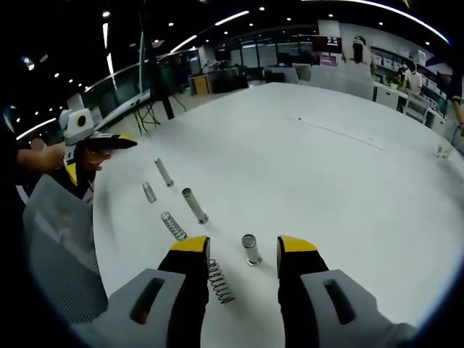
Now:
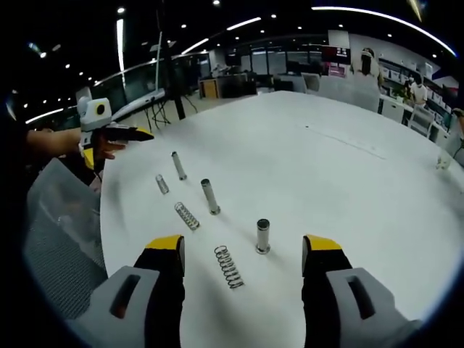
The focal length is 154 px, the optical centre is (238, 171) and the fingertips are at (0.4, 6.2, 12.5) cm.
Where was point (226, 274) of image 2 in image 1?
[216, 289]
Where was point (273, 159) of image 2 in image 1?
[264, 158]
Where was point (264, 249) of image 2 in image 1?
[255, 260]
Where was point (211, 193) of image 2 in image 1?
[195, 202]
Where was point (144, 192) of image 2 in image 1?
[132, 201]
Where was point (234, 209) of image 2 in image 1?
[221, 217]
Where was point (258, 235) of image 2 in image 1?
[246, 250]
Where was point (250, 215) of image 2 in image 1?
[238, 223]
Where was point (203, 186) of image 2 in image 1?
[185, 196]
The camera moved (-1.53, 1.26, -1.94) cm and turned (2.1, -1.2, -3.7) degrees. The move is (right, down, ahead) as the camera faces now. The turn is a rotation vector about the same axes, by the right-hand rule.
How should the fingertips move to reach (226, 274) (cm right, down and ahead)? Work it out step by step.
Same point in image 1: (216, 289)
Lens distortion: too large to triangulate
Depth by eye ≈ 14.2 cm
Right of the camera ≈ -1.3 cm
Down from the camera ≈ 11.3 cm
Offset = (right, down, depth) - fingertips = (-1.3, 11.3, 14.2) - (0.4, 6.2, 12.5) = (-1.7, 5.1, 1.7) cm
Between the fingers? no
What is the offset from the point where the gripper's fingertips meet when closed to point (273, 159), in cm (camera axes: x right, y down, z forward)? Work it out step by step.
Same point in image 1: (264, 158)
Lens distortion: small
Without the rotation = (264, 158) rotated by (-2.1, 1.2, 3.7) degrees = (268, 165)
Disparity in y = 165 - 159 = 6 px, too small to triangulate
Depth by eye ≈ 30.8 cm
Right of the camera ≈ 7.3 cm
Down from the camera ≈ -2.4 cm
Offset = (right, down, depth) - fingertips = (7.3, -2.4, 30.8) - (0.4, 6.2, 12.5) = (6.9, -8.6, 18.3) cm
Between the fingers? no
